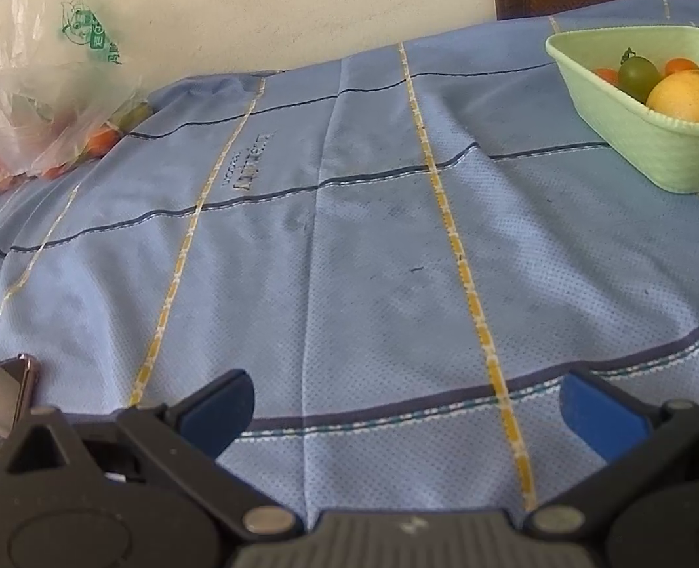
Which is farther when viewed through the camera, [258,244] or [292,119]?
[292,119]

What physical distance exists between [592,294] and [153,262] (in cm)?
24.5

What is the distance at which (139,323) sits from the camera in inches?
9.77

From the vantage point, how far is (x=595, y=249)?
21.2 cm

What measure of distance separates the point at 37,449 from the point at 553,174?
27.2cm

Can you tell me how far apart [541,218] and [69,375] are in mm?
261

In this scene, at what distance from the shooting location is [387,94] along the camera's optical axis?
0.40 meters

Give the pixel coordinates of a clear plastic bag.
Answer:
[18,92]

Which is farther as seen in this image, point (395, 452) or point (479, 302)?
point (479, 302)

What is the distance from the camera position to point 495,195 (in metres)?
0.25

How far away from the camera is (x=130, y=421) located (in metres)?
0.09

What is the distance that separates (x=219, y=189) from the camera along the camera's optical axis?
0.33 metres

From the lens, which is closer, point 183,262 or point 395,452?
point 395,452

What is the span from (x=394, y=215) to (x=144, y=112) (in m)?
0.38

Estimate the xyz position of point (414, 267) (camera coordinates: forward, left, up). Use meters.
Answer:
(0.233, -0.031, 0.008)

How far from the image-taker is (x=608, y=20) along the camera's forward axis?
0.39 metres

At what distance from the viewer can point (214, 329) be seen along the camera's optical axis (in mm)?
234

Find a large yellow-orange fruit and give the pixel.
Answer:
(693, 98)

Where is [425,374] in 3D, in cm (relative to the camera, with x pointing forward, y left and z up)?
(18.9, -2.9, -3.6)
